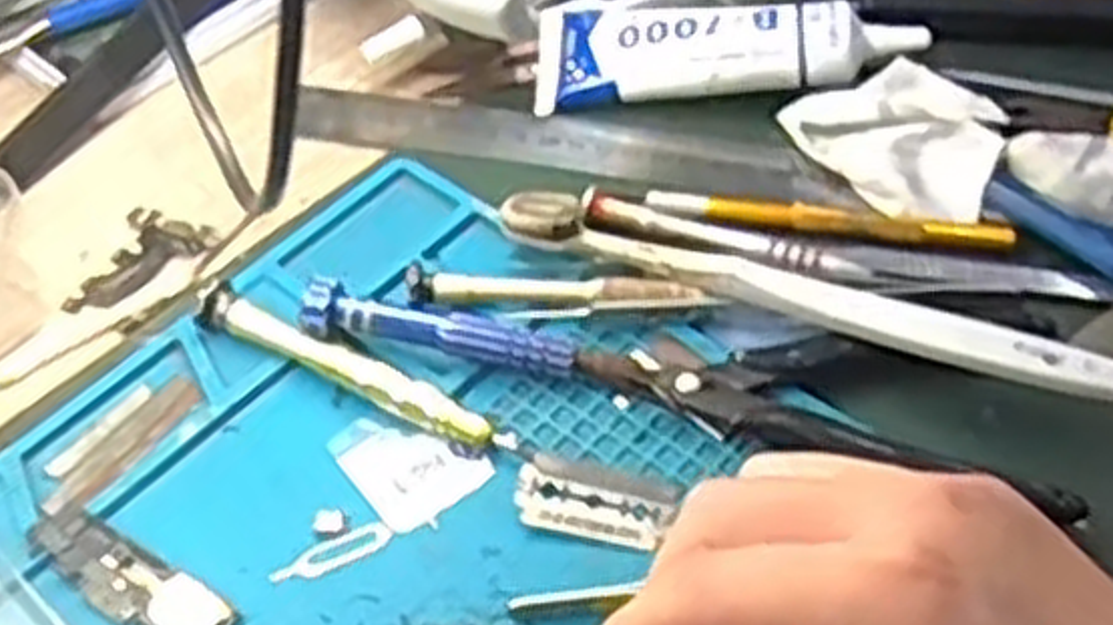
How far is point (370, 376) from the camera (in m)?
0.41
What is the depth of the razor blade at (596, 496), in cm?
38.4
